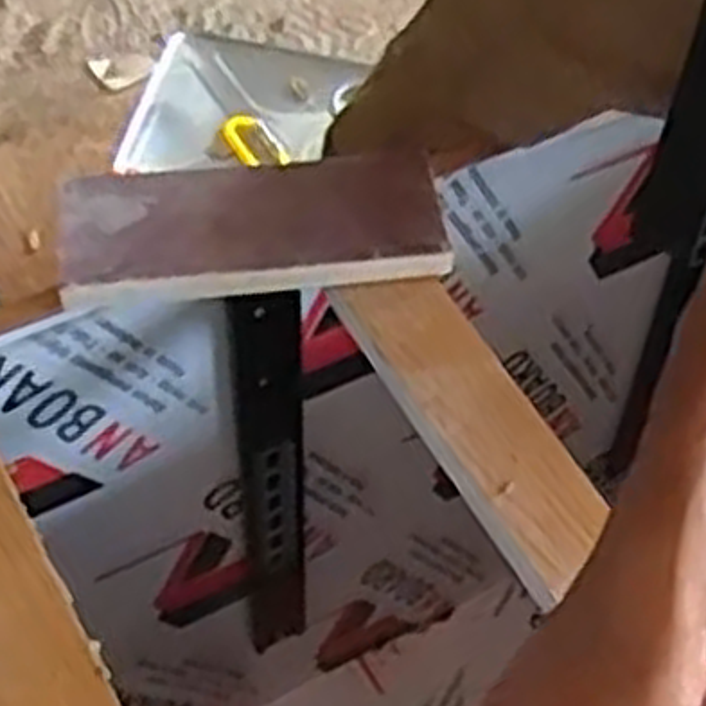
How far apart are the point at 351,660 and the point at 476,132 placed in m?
0.608

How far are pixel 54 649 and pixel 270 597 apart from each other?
18.42 inches

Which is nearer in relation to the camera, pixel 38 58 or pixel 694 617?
pixel 694 617

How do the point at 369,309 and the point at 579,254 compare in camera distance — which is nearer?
the point at 369,309

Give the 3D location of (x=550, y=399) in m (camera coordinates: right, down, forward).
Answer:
(0.156, 0.037, 0.997)

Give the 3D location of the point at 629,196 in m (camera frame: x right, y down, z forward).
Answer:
(0.185, -0.105, 0.848)

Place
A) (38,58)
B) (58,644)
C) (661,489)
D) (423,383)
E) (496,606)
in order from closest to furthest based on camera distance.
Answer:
1. (661,489)
2. (58,644)
3. (423,383)
4. (496,606)
5. (38,58)

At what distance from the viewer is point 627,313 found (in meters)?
0.962

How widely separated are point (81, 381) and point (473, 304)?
0.272m

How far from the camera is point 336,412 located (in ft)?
2.813

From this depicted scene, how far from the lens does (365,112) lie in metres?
0.771

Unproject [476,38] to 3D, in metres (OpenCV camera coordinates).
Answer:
(0.068, -0.171, 0.705)

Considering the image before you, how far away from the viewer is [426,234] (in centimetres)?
67.3

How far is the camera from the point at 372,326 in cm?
66.0

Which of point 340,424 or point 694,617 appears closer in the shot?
point 694,617

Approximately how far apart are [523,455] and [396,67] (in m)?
0.264

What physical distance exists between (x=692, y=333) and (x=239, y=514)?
1.834 feet

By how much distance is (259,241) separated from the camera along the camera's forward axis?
0.668m

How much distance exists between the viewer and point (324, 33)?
5.897 ft

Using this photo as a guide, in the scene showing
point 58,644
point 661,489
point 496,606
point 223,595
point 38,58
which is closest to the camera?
point 661,489

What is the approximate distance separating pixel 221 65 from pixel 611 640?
101.7cm

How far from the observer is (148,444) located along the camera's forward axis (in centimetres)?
77.4

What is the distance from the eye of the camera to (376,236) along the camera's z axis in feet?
2.200
